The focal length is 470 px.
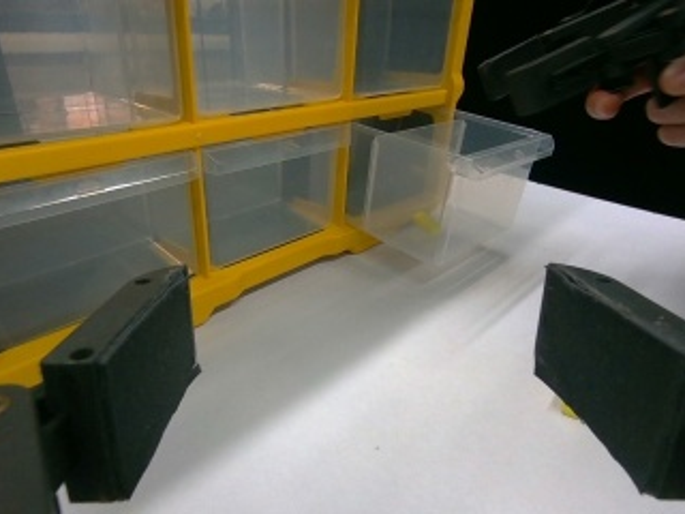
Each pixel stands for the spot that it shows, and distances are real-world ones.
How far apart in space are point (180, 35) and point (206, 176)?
0.248 ft

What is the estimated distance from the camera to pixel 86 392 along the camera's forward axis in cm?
6.3

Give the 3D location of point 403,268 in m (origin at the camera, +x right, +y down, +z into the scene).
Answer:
(0.048, 0.009, 0.372)

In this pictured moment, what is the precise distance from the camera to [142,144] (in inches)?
8.75

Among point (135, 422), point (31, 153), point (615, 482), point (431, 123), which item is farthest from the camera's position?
point (431, 123)

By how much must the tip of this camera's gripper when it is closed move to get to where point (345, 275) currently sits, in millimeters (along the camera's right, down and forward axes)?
(-4, 6, 242)

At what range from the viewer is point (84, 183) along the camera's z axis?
0.21 metres

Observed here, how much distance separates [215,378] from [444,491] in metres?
0.13

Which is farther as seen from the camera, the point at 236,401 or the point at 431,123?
the point at 431,123

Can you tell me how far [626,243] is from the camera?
44.6cm

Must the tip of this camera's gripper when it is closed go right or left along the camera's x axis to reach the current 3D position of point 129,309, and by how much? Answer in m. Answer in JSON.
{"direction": "left", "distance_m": 0.042}

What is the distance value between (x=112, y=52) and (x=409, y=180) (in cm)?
18.6

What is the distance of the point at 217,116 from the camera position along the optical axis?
0.844 feet

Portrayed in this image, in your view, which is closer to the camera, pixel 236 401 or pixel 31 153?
pixel 31 153

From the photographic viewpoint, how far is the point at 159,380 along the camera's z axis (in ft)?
0.27

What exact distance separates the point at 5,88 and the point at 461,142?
31.2 centimetres

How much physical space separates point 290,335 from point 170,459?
10.3 centimetres

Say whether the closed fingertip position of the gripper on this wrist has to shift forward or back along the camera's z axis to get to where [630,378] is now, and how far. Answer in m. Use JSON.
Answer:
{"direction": "back", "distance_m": 0.036}

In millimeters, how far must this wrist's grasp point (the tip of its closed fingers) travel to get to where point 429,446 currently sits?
139

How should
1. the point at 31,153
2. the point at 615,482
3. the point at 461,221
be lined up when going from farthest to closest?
the point at 461,221
the point at 615,482
the point at 31,153

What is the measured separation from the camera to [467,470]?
0.21 meters

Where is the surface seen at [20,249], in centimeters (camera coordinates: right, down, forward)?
(-14.9, -0.3, 20.9)

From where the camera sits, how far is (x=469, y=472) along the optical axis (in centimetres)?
21.0

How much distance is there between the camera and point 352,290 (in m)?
0.34

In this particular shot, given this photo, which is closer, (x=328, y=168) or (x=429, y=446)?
(x=429, y=446)

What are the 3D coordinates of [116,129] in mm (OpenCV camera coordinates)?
(-109, -61, 220)

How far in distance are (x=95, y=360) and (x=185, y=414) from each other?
17.8 cm
